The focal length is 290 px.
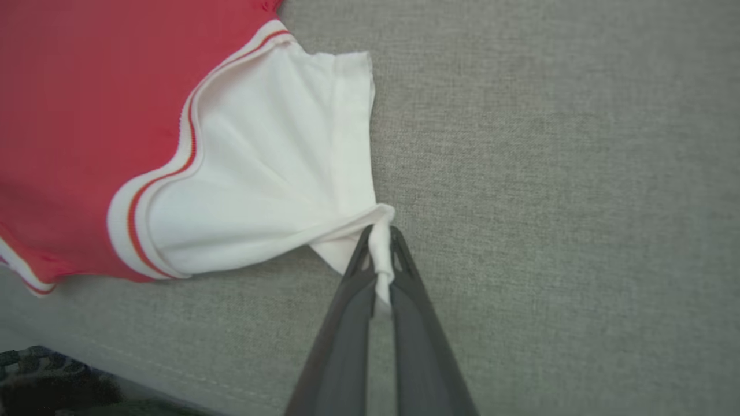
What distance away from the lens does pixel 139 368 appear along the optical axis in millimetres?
138

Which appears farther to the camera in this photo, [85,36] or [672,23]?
[85,36]

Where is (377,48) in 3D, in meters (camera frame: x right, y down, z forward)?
(0.004, -0.083, 0.147)

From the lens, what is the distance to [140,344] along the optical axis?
14.0 cm

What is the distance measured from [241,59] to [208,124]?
1.45 inches

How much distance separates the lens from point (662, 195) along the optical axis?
4.83 inches

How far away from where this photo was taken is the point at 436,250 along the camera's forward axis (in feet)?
0.427

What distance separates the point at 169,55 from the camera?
0.502 feet

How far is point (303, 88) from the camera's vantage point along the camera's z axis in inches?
5.26

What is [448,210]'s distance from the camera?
132 millimetres

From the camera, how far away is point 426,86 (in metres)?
0.142

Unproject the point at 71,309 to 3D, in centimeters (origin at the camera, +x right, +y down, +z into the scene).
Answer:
(-16.4, 5.7, 14.9)

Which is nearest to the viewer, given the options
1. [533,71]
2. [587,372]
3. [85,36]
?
[587,372]

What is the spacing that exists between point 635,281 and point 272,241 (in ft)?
0.518

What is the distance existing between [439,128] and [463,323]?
0.091m

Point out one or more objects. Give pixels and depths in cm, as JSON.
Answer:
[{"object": "tabletop", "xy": [144, 364], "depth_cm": 13.8}]

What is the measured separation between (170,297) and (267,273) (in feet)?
0.177
